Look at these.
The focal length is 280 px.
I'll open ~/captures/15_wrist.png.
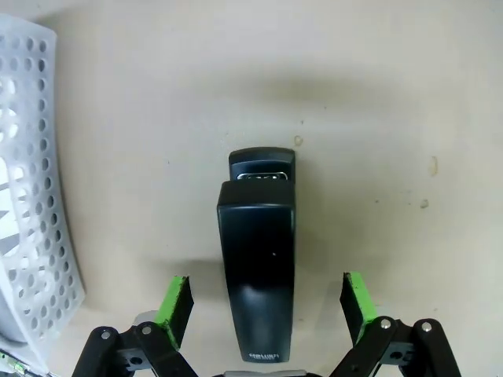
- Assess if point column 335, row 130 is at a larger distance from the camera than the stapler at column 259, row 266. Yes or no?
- yes
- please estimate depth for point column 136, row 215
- Seen from the camera, point column 136, row 215 lies at a depth of 6.3 inches.
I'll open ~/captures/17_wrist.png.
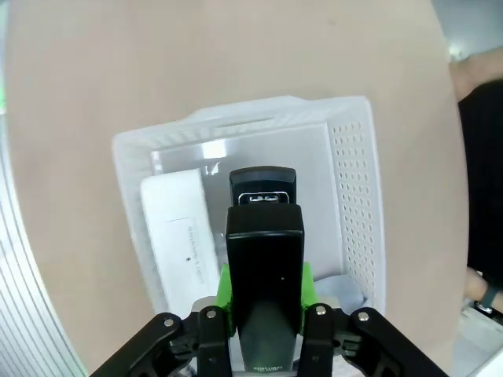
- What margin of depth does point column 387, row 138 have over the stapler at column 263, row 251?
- Point column 387, row 138 is more remote from the camera than the stapler at column 263, row 251 by 8.2 inches.
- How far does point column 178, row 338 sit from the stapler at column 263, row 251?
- Going straight from the stapler at column 263, row 251 to point column 178, row 338 covers 1.9 inches.
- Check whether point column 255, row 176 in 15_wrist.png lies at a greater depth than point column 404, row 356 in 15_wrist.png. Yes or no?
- yes
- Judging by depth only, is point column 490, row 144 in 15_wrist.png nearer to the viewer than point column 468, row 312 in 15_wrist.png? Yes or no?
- yes
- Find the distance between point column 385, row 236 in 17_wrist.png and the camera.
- The depth of point column 385, row 236 in 17_wrist.png is 12.9 inches.
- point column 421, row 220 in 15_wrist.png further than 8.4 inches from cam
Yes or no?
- no
